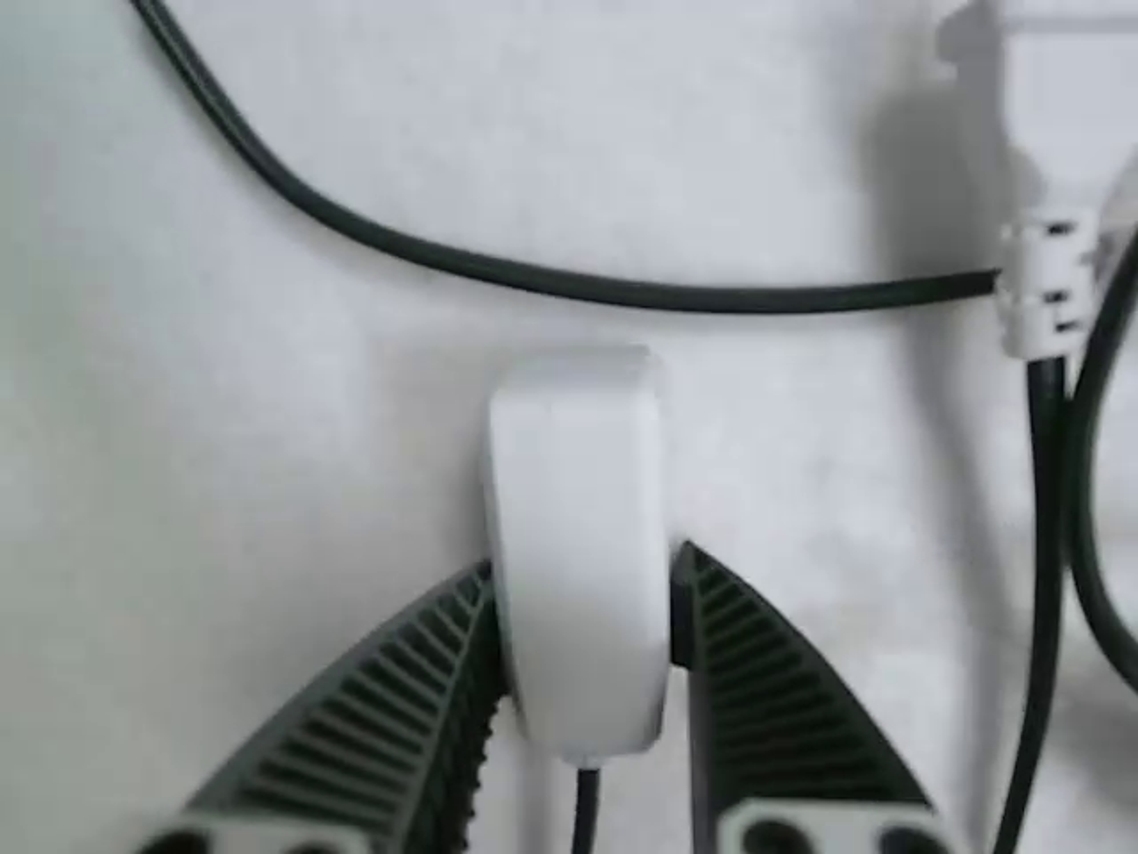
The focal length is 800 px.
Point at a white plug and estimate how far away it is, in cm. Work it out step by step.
Location: (573, 463)
Opposite edges: (493, 562), (667, 553)
Apparent size = √((667 - 493)² + (562 - 553)²) = 174 px
Real size ≈ 2.2 cm
Depth = focal length × real size / apparent size = 800 × 2.2 / 174 = 10.1 cm
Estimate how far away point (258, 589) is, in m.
0.127
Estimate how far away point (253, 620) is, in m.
0.129
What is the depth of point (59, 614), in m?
0.132
